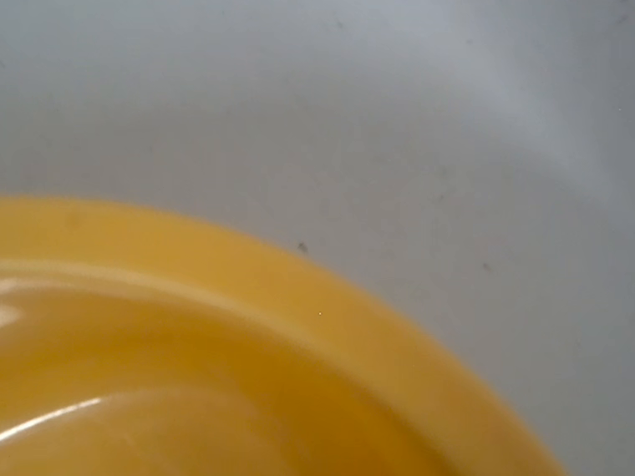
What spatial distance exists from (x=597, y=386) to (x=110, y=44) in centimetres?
10.7

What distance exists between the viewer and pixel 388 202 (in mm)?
105

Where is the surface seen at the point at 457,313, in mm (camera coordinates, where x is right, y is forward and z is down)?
(25, 104, 13)

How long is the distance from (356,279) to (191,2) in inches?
2.28

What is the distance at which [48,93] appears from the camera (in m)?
0.103

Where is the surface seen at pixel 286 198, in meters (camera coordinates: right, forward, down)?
(-0.006, 0.104, -0.007)

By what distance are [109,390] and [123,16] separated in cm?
6.4

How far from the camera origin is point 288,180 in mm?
104

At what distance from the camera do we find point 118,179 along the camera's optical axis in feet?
0.333

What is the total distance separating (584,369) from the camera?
0.342 feet

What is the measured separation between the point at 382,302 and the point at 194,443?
0.040 metres

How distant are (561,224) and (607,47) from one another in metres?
0.034

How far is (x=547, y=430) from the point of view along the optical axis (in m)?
0.102

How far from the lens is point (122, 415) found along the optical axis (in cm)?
9.3

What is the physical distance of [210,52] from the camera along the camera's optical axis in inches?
4.19

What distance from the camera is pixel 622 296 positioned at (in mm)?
107

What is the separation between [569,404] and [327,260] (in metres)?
0.050

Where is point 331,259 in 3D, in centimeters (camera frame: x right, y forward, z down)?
(0.2, 10.3, 0.4)
